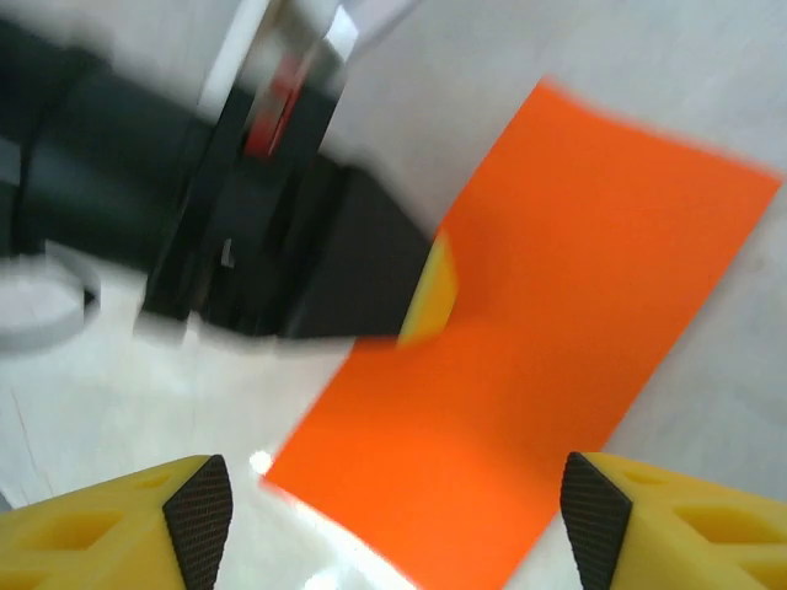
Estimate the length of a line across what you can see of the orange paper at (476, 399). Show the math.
Actual size ≈ 19.5 cm
Endpoints: (373, 547), (659, 138)
Size in the image = sqrt((659 - 373)^2 + (547 - 138)^2) = 499 px
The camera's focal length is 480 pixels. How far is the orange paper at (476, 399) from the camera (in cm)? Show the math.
Distance = focal length * actual size / size in the image = 480 * 19.5 / 499 = 18.8 cm
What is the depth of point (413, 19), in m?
0.249
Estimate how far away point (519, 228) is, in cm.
19.6
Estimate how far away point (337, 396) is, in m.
0.194
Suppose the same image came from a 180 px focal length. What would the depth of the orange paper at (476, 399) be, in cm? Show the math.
Distance = focal length * actual size / size in the image = 180 * 19.5 / 499 = 7.0 cm
